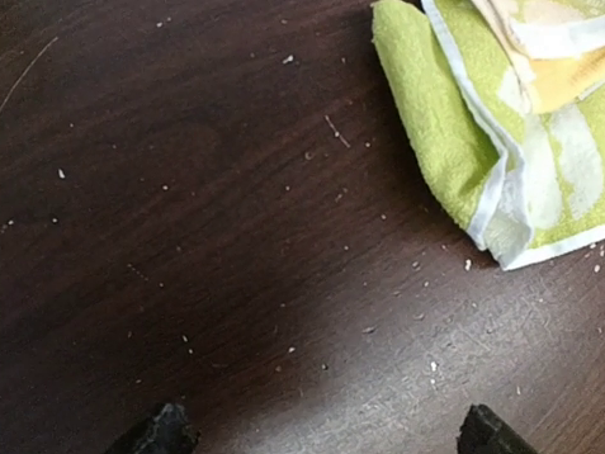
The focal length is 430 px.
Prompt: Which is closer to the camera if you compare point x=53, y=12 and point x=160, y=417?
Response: Point x=160, y=417.

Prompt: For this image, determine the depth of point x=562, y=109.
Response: 19.7 cm.

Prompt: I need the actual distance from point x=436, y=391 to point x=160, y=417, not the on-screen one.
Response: 13.8 cm.

